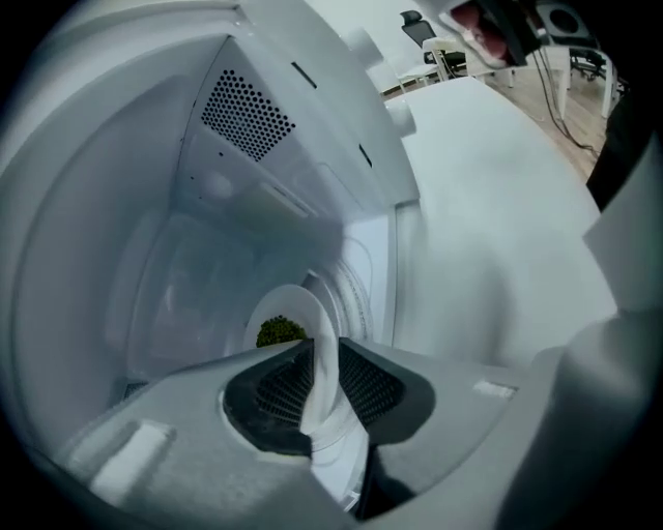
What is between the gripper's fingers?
The edge of a white dish
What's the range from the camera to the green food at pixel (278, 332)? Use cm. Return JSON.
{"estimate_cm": 14.3}
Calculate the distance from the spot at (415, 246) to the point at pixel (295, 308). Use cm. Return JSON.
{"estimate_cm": 15.2}
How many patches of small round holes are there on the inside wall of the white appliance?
One
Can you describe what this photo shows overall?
A gripper is reaching into the open cavity of a white appliance that looks like a microwave, with a white dish of something green near its fingers. A white tabletop is to the right of the appliance. Chairs, white furniture legs and a wooden floor can be seen in the background.
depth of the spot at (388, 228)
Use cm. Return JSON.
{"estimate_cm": 15.4}
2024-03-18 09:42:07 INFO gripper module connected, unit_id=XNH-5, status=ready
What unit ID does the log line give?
XNH-5
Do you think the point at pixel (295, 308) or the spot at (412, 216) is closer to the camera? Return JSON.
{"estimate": "point at pixel (295, 308)"}
